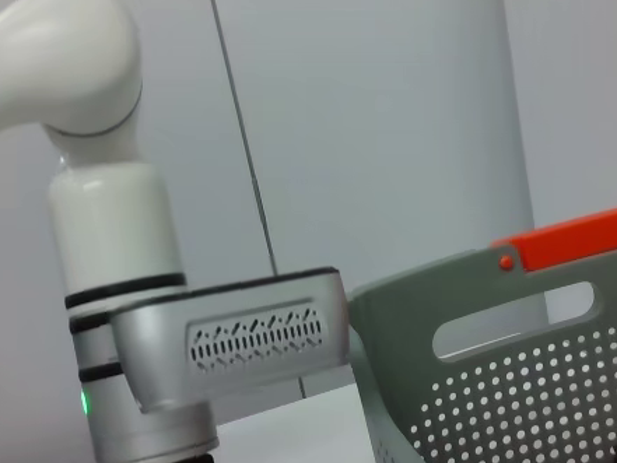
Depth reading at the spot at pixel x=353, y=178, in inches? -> Approx. 31.7 inches
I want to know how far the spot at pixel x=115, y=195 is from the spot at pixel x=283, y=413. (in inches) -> Approx. 16.5 inches
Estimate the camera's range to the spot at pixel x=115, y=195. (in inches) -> Approx. 16.2 inches
